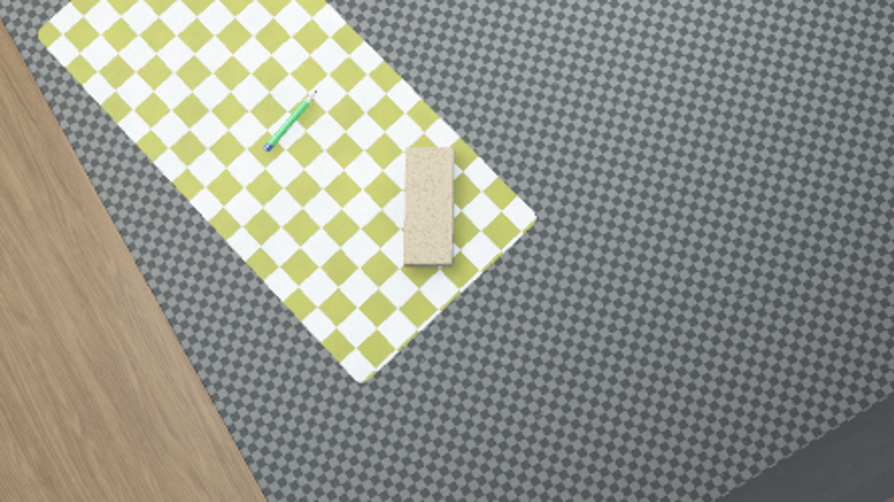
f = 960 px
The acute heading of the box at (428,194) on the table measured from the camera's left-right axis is 89°.
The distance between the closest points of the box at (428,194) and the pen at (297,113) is 5.0 inches.
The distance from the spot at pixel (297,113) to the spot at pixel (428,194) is 7.2 inches.
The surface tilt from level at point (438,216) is 0°.
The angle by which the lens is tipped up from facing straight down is 12°.
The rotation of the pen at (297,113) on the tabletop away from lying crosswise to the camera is 50°.
